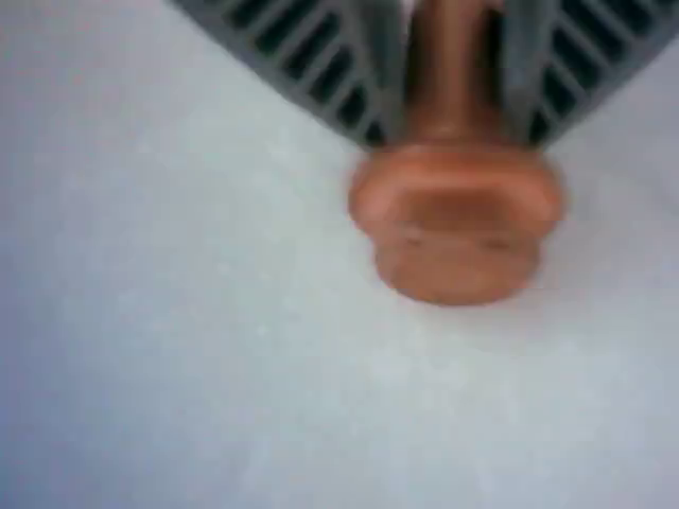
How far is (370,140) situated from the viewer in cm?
8.3

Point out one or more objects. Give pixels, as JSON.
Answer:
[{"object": "copper bolt", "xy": [456, 217]}]

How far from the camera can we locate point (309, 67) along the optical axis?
7.3 cm

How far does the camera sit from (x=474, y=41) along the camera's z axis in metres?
0.082
